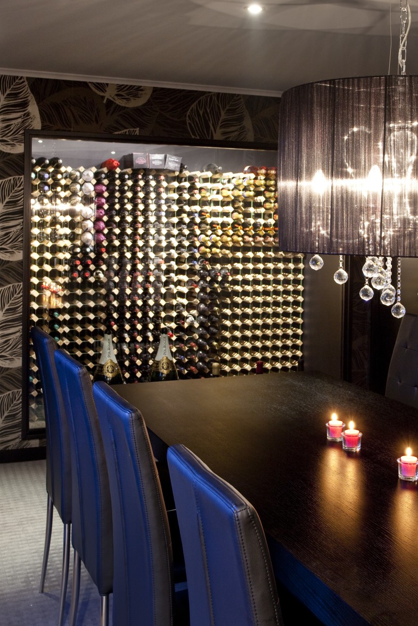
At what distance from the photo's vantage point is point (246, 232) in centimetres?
562

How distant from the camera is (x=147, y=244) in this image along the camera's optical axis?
5.37 metres

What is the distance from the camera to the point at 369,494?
7.18ft

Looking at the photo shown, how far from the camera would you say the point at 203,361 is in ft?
18.5

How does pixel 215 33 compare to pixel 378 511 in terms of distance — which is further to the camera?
pixel 215 33

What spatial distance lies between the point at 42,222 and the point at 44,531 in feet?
6.74

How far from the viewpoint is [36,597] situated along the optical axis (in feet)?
11.0

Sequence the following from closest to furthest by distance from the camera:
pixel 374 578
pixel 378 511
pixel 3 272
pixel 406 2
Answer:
pixel 374 578
pixel 378 511
pixel 406 2
pixel 3 272

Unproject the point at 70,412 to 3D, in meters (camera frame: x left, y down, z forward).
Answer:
(0.49, 0.35, 2.73)

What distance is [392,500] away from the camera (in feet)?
7.03

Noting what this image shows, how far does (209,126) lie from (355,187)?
11.3 ft

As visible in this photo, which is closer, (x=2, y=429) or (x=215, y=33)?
(x=215, y=33)

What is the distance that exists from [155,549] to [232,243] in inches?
151

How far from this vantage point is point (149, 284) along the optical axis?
5.40 m

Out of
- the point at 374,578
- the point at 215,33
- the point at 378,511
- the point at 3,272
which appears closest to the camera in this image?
the point at 374,578

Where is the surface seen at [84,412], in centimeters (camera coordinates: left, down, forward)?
(40, 32, 248)

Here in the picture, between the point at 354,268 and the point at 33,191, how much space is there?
2.64 meters

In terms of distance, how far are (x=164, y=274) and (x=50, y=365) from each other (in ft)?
8.11

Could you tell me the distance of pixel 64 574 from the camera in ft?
10.00

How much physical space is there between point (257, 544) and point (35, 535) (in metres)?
2.95

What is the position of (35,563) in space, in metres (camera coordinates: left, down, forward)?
(0.80, 1.15, 3.67)

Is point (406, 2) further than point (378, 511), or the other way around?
point (406, 2)

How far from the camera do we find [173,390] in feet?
11.9
